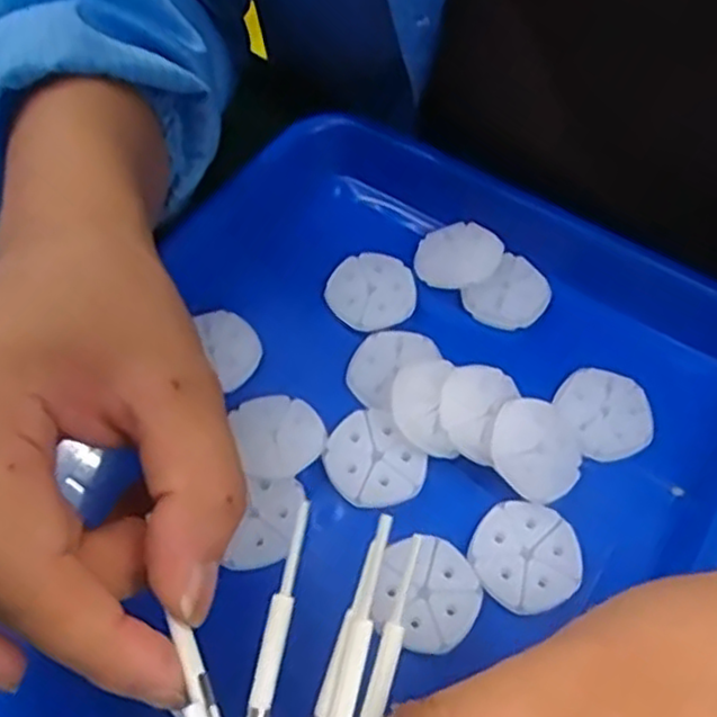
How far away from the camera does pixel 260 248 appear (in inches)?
14.01

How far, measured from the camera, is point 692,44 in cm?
31.6

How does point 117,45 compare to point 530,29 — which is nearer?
point 117,45

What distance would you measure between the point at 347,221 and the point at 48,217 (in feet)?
0.53

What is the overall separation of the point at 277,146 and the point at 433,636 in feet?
0.73

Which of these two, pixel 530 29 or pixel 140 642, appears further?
pixel 530 29

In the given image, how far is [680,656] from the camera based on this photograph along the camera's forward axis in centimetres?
15.9

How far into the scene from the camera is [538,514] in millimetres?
280

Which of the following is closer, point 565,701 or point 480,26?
point 565,701

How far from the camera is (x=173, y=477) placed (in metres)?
0.19

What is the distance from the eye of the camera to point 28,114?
27.9 cm

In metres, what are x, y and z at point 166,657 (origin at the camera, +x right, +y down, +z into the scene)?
(-0.044, 0.068, 0.176)

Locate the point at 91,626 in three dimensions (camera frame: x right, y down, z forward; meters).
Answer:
(-0.058, 0.058, 0.169)

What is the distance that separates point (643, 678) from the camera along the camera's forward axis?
0.15 metres

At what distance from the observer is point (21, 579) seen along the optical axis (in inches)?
6.44

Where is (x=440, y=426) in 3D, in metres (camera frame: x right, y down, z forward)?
(0.031, 0.025, 0.286)

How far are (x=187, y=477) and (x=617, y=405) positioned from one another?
18.4 cm

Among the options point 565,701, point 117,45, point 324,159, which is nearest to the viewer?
point 565,701

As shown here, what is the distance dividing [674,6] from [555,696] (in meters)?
0.28

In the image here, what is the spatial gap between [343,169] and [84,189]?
15.0 centimetres

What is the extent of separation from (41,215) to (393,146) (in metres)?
0.18

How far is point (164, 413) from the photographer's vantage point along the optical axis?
0.645 ft

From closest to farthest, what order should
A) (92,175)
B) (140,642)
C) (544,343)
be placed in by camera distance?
1. (140,642)
2. (92,175)
3. (544,343)
